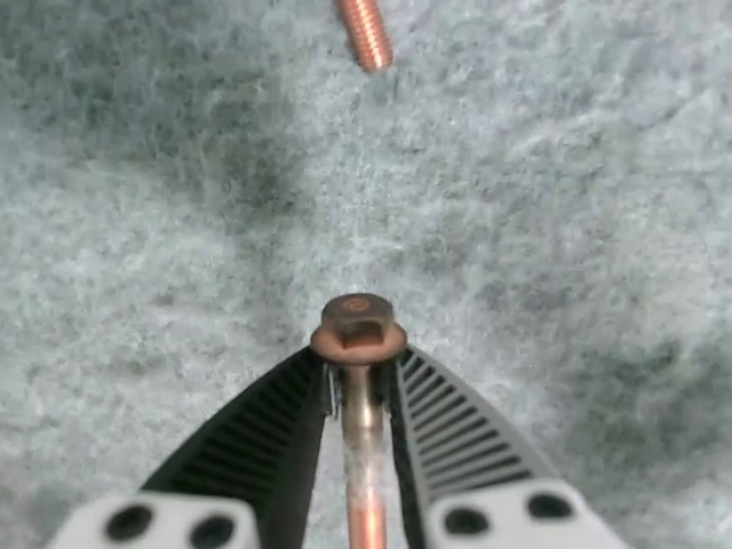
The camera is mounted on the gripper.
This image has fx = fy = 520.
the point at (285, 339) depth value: 17.2 cm.
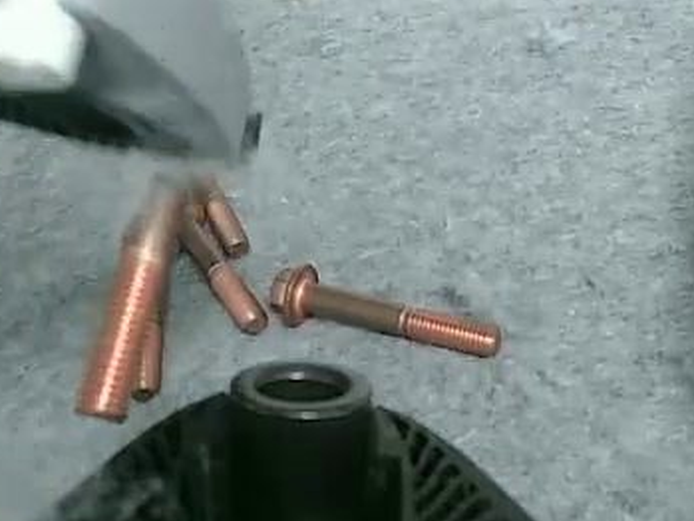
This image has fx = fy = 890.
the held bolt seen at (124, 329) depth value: 15.2 cm.
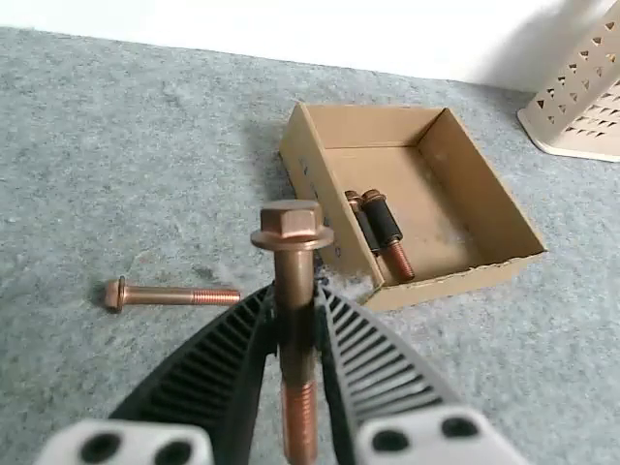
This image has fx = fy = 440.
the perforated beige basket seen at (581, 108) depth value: 45.3 cm.
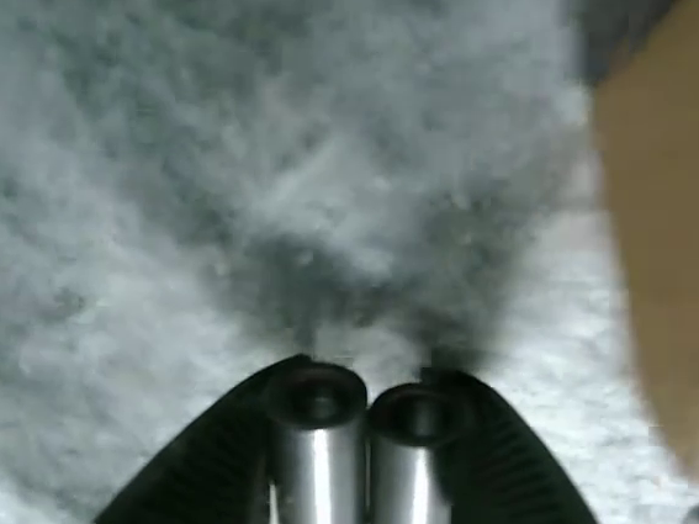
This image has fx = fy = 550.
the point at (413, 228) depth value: 9.7 cm.
